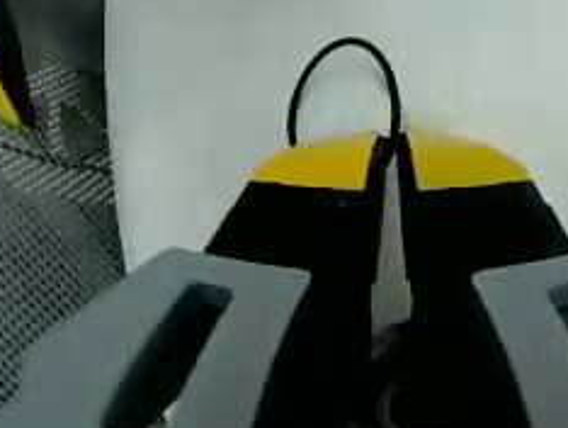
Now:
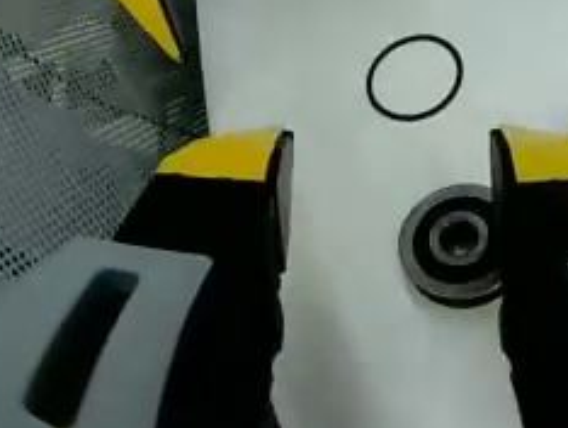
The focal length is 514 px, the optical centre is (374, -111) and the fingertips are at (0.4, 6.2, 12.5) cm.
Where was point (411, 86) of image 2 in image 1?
[339, 118]
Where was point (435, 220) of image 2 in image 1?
[387, 387]
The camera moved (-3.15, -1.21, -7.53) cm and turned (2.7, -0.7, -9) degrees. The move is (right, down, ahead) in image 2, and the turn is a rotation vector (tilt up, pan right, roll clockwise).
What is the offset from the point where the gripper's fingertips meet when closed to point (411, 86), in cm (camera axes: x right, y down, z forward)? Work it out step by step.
In image 1: (339, 118)
Lens distortion: large, but it has little effect on this depth
With the camera's turn undone = (339, 118) rotated by (-2.7, 0.7, 9) degrees = (307, 139)
Shift in x = 307 - 411 = -104 px
Pixels from centre = 307 - 374 = -67 px
Depth = (focal length * move right - pixels from centre * move ahead) / shift = (514 * (-3.15) - (-67) * (-7.53)) / (-104) = (-1619.1 - 504.51) / (-104) = -2123.61 / (-104) = 20.4 cm
Right of the camera ≈ 1.5 cm
Down from the camera ≈ 8.2 cm
From the fingertips = (right, down, depth) - fingertips = (1.5, 8.2, 20.4) - (0.4, 6.2, 12.5) = (1.1, 2.0, 7.9) cm
Would closing now pinch that exact spot? no
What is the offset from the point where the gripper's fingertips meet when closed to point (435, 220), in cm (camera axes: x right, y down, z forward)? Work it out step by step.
In image 1: (387, 387)
Lens distortion: too large to triangulate
Estimated depth ≈ 14.0 cm
Right of the camera ≈ 2.0 cm
Down from the camera ≈ 10.6 cm
From the fingertips = (right, down, depth) - fingertips = (2.0, 10.6, 14.0) - (0.4, 6.2, 12.5) = (1.6, 4.4, 1.5) cm
Would closing now pinch that exact spot? no
